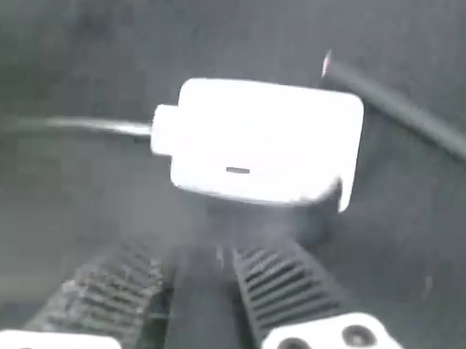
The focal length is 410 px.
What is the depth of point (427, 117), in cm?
12.6
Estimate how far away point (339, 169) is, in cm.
11.5
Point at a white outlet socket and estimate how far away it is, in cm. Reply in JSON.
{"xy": [259, 140], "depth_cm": 11.6}
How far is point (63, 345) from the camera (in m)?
0.07
